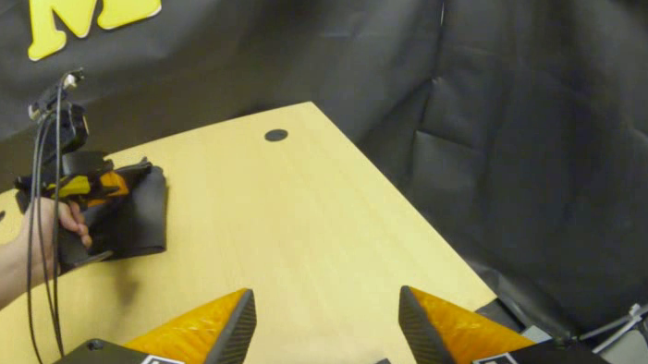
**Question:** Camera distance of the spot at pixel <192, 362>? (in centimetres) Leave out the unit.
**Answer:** 8

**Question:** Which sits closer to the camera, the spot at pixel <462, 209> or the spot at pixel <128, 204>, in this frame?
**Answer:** spot at pixel <128, 204>

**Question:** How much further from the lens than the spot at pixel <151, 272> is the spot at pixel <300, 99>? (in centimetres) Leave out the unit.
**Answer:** 40

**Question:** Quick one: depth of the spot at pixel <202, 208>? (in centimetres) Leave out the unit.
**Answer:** 50

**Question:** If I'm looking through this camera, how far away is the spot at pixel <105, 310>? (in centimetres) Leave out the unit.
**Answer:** 32

